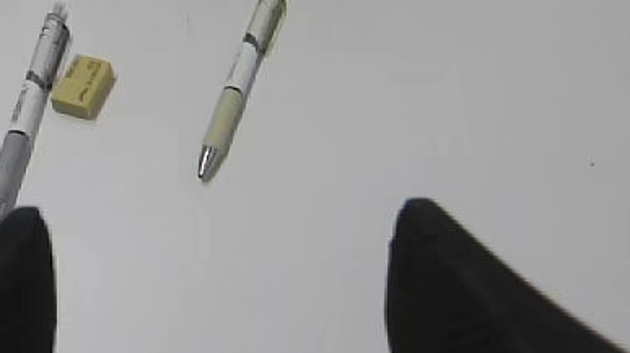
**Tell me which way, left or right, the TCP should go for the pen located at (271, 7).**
right

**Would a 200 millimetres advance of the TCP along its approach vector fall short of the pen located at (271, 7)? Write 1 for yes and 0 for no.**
1

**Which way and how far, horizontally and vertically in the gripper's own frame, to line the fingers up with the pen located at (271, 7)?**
right 32 millimetres; down 65 millimetres

